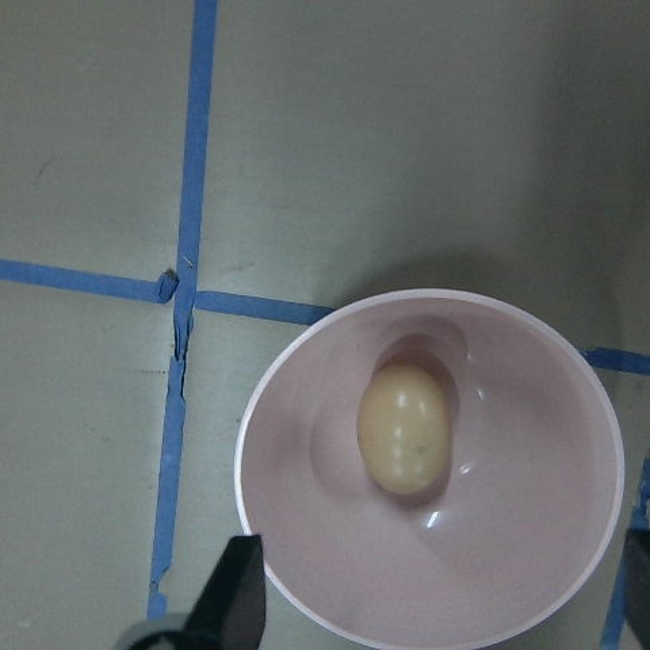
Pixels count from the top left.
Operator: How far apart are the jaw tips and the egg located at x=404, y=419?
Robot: It measures 0.110 m.
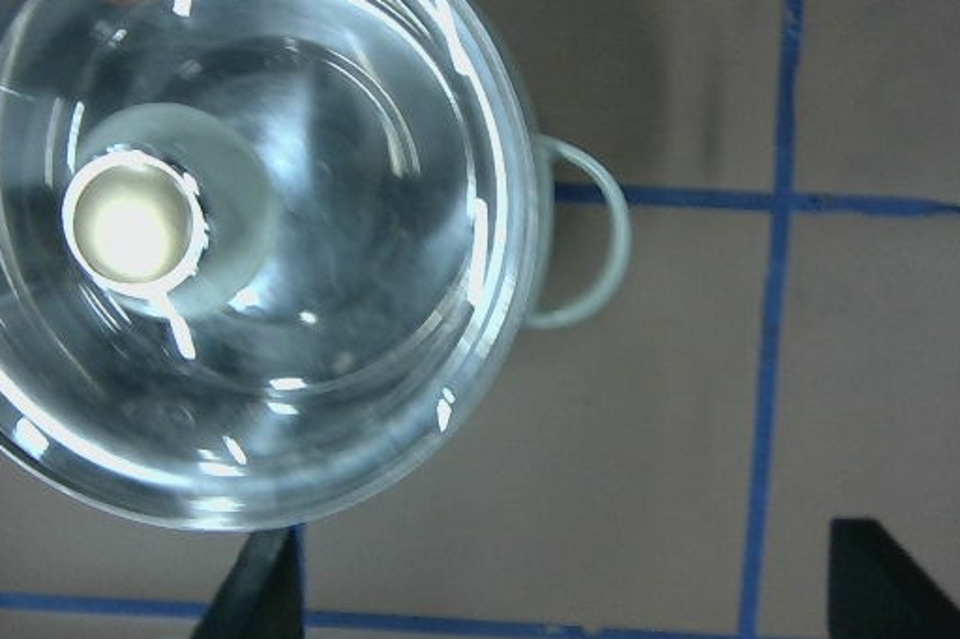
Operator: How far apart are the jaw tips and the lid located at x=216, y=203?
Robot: It measures 0.162 m.
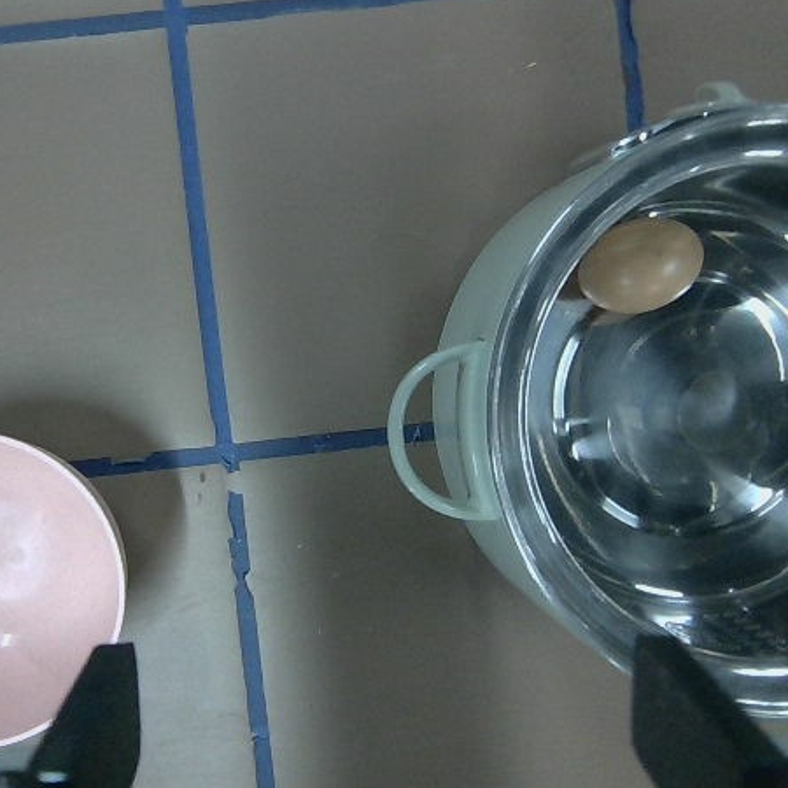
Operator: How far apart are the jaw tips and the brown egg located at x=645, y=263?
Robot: It measures 0.288 m.
